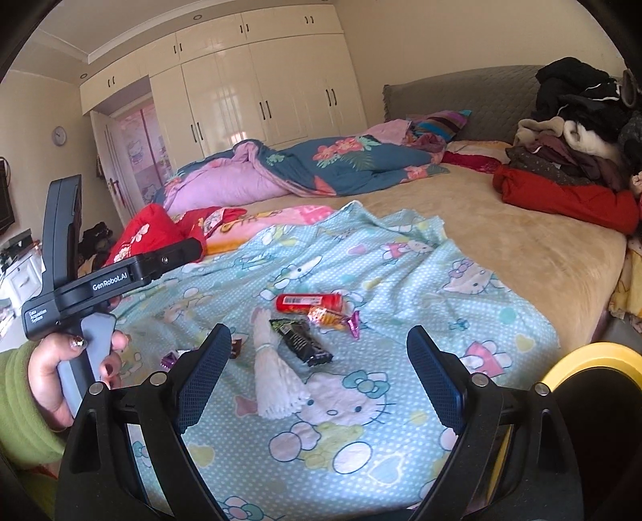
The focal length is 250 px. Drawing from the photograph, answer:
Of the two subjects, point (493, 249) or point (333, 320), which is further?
point (493, 249)

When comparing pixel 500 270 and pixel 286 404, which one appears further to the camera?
pixel 500 270

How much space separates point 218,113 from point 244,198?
1851mm

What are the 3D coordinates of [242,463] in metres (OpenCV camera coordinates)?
(-0.072, 0.187, 0.164)

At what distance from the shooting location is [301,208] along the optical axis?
0.693 m

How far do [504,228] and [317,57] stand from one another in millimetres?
3012

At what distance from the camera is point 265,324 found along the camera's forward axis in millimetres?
281

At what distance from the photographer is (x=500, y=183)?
597 millimetres

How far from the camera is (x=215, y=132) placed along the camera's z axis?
228.5 cm

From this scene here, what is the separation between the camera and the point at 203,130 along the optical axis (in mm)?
2226

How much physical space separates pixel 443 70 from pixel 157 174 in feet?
12.132

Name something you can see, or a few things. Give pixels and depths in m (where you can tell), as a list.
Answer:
- black wrapper [303, 341]: 0.257 m
- snack tube [310, 303]: 0.332 m
- orange wrapper [327, 317]: 0.313 m
- yellow-rimmed bin [594, 361]
- pale blue cartoon sheet [361, 449]: 0.165 m

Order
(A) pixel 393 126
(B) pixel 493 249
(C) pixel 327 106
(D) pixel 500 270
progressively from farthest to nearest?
(C) pixel 327 106, (A) pixel 393 126, (B) pixel 493 249, (D) pixel 500 270

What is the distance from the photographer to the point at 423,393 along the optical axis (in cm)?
19.9

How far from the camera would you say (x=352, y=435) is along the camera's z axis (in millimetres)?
177

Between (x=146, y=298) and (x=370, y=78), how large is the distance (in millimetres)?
2994

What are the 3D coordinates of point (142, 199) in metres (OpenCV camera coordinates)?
(-2.589, -0.924, 2.831)

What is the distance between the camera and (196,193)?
3.639 feet
